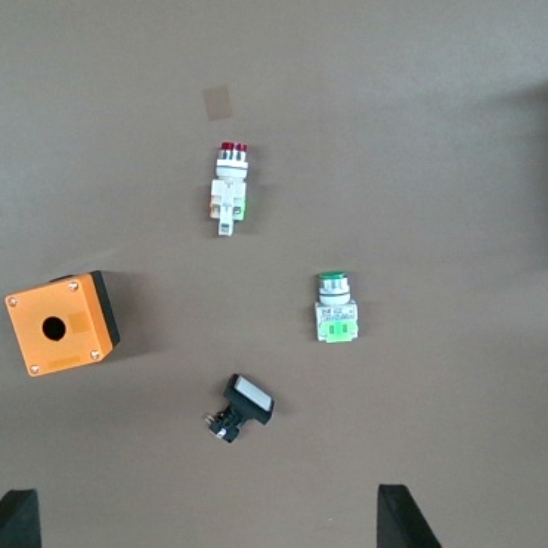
Would the gripper have to move left or right to meet the orange box near (x=61, y=318)? -> left
How much farther forward along the approach axis is the orange box near (x=61, y=318) than the fingertips? -> 13.4 inches
